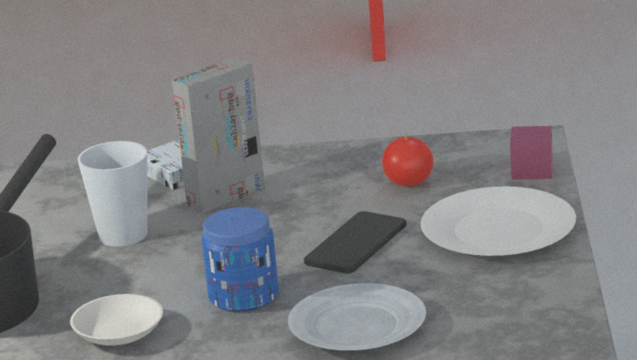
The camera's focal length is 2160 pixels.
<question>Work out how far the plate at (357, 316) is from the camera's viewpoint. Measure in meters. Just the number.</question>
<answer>2.6</answer>
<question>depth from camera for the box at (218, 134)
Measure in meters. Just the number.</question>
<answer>2.8</answer>
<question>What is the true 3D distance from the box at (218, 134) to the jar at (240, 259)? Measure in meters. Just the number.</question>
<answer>0.3</answer>
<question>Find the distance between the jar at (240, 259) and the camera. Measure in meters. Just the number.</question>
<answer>2.6</answer>
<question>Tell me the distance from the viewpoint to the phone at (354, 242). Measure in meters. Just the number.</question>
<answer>2.7</answer>
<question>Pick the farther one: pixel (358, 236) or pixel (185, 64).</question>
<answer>pixel (185, 64)</answer>
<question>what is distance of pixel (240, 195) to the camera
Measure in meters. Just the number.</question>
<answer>2.9</answer>
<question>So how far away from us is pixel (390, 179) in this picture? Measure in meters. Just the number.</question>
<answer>2.9</answer>
